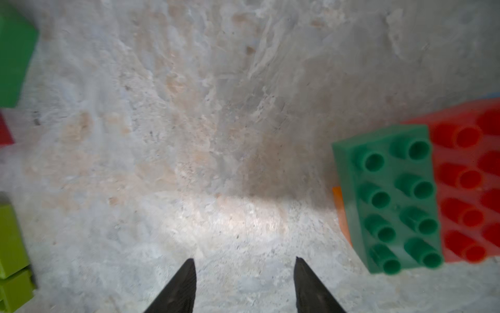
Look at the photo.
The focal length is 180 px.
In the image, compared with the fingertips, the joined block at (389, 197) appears higher.
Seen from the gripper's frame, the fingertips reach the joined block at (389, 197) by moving 6.4cm to the right, 4.1cm up and 0.1cm forward.
